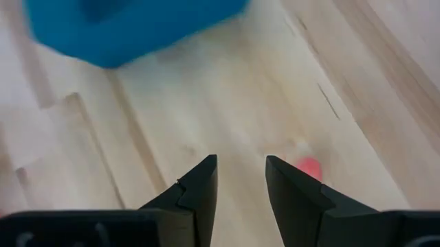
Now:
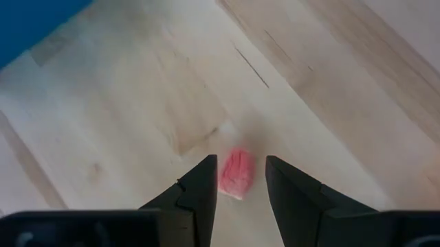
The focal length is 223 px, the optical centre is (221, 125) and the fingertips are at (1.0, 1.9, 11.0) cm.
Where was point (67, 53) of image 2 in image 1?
[184, 60]
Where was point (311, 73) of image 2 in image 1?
[373, 114]
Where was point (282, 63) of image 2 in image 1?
[352, 103]
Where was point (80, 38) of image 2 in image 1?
[196, 51]
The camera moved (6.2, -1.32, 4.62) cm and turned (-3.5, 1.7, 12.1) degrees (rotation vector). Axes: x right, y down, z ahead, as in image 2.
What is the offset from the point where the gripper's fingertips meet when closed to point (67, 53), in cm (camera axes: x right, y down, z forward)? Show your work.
Match in image 1: (184, 60)
Lens distortion: small
Without the rotation = (184, 60) rotated by (3.5, -1.7, -12.1) degrees = (162, 55)
Disparity in x = 162 - 67 = 95 px
Pixels from centre = 162 - 221 = -59 px
Depth = (focal length · move right - pixels from centre · move ahead) / disparity = (223 · 6.2 - (-59) · 4.62) / 95 = (1382.6 - (-272.58)) / 95 = 1655.18 / 95 = 17.4 cm
Right of the camera ≈ -12.2 cm
Down from the camera ≈ -5.7 cm
From the fingertips = (right, down, depth) - fingertips = (-12.2, -5.7, 17.4) - (1.0, 1.9, 11.0) = (-13.2, -7.6, 6.4) cm
Would the fingertips close on that exact spot? no
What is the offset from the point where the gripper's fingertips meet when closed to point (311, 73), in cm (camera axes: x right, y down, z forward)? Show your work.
Match in image 1: (373, 114)
Lens distortion: small
Without the rotation = (373, 114) rotated by (3.5, -1.7, -12.1) degrees = (358, 70)
Disparity in x = 358 - 311 = 47 px
Pixels from centre = 358 - 221 = 137 px
Depth = (focal length · move right - pixels from centre · move ahead) / disparity = (223 · 6.2 - 137 · 4.62) / 47 = (1382.6 - 632.94) / 47 = 749.66 / 47 = 16.0 cm
Right of the camera = (x - centre x) · depth / focal length = (311 - 221) · 16.0 / 223 = 6.5 cm
Down from the camera = (y - centre y) · depth / focal length = (73 - 125) · 16.0 / 223 = -3.7 cm
From the fingertips = (right, down, depth) - fingertips = (6.5, -3.7, 16.0) - (1.0, 1.9, 11.0) = (5.5, -5.6, 5.0) cm
Would the fingertips close on that exact spot? no
